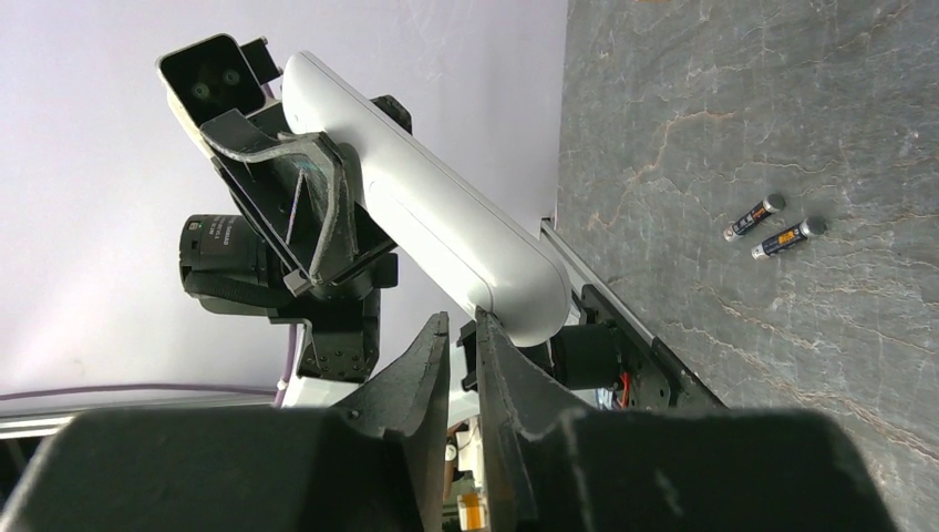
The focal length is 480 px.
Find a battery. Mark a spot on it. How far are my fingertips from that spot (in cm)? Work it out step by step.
Where the fingertips would meet: pixel (462, 322), depth ~ 14.9 cm
Battery: pixel (771, 205), depth ~ 25.7 cm
Ahead = object depth - fingertip depth = 25.7 - 14.9 = 10.8 cm
Right of the fingertips ~ 16.6 cm
Down from the fingertips ~ -5.0 cm
Distance = sqrt(ahead**2 + right**2 + down**2) = sqrt(10.8**2 + 16.6**2 + (-5.0)**2) = 20.4 cm
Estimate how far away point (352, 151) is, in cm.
16.2
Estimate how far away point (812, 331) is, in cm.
24.3
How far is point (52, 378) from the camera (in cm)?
72.8
